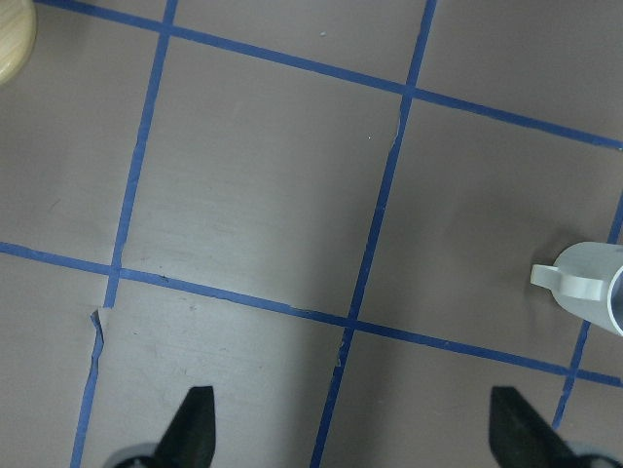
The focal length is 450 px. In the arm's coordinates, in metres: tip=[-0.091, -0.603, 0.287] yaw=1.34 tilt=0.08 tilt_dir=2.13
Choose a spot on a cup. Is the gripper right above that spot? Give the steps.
Cup: at (582, 280)
Where the gripper would land: (313, 276)
Offset right in the picture ≈ 0.224 m
Offset up in the picture ≈ 0.002 m
Picture right, in the arm's axes = (cos(yaw), sin(yaw)) = (cos(1.34), sin(1.34)) = (0.229, 0.973)
Picture up, in the arm's axes = (-sin(yaw), cos(yaw)) = (-0.973, 0.229)
Move = offset right * picture right + offset up * picture up = 0.224 * (0.229, 0.973) + 0.002 * (-0.973, 0.229) = (0.049, 0.218) m
New position = tip + move = (-0.091, -0.603) + (0.049, 0.218) = (-0.042, -0.385) m
Distance to move = sqrt(0.049^2 + 0.218^2) = 0.223 m
Lined up (within 0.02 m)? 0.223 >= 0.02, so no
